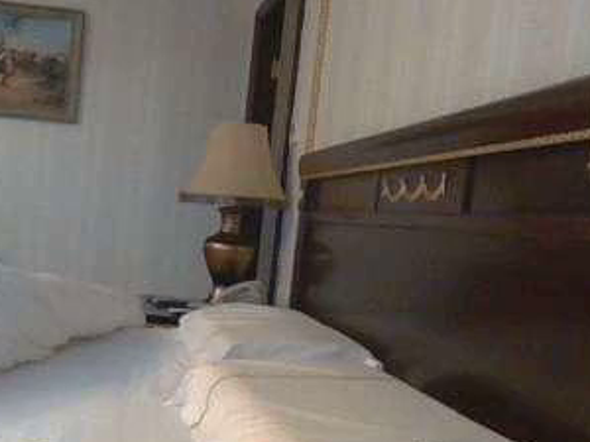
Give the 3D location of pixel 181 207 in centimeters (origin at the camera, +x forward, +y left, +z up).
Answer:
(430.7, 63.8, 7.4)

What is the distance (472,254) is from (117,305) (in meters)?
1.090

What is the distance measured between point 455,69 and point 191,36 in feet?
9.333

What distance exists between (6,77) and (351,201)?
8.745 feet

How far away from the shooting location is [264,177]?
3016mm

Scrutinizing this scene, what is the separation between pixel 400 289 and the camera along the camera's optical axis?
1.762 m

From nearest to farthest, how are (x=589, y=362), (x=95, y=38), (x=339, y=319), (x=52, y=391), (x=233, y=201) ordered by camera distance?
(x=589, y=362) < (x=52, y=391) < (x=339, y=319) < (x=233, y=201) < (x=95, y=38)

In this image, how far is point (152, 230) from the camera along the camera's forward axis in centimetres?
427.7

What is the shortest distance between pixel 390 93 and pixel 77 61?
2.583 metres

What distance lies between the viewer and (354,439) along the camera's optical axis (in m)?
0.991

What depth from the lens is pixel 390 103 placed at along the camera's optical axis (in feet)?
6.840

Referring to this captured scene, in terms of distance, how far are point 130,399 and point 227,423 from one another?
41.6 cm

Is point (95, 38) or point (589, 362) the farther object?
point (95, 38)

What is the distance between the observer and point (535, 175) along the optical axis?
4.182 feet

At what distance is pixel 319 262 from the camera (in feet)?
7.980

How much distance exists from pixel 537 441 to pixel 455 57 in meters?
0.872

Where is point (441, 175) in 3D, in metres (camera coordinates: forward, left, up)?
(1.599, -0.286, 0.087)

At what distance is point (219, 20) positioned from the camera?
435.7cm

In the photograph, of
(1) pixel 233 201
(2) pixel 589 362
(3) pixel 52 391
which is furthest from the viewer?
(1) pixel 233 201

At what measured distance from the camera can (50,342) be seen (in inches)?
69.86

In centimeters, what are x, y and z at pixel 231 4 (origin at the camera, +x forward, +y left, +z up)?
(437.1, 36.5, 119.2)

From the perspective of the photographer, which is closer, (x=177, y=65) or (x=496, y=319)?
(x=496, y=319)

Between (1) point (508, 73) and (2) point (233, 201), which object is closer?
(1) point (508, 73)
